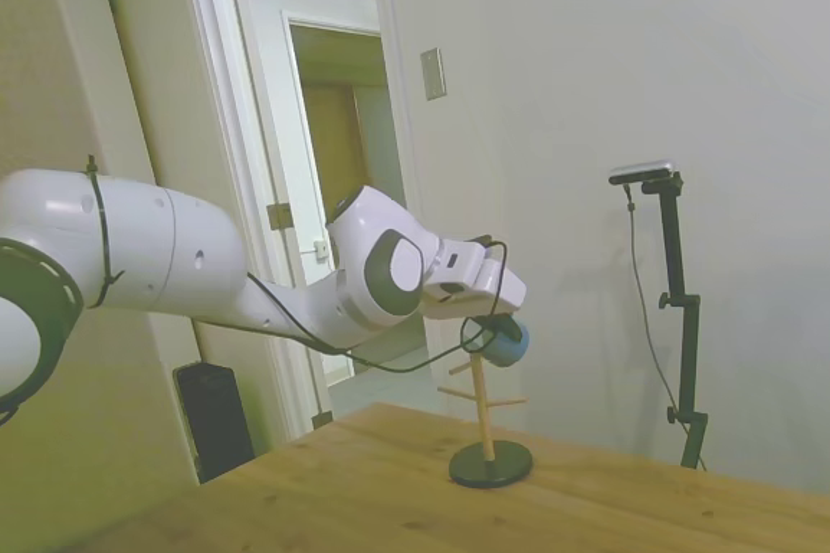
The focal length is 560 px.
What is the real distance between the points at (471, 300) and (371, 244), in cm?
18.0
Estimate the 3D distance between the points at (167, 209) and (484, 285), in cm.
37.4
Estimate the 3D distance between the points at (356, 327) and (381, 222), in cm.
13.1
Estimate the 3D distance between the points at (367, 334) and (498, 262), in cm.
19.5
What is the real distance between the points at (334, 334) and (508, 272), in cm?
23.9
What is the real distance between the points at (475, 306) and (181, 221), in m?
0.416
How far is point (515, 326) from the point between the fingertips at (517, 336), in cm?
2.3
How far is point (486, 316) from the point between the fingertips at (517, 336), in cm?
8.1
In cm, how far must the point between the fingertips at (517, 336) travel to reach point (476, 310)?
11.1
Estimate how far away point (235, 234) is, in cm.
52.1
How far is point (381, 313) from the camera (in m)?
0.650
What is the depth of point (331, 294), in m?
0.676
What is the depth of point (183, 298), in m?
0.493
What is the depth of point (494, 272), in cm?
73.5
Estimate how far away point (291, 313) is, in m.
0.682
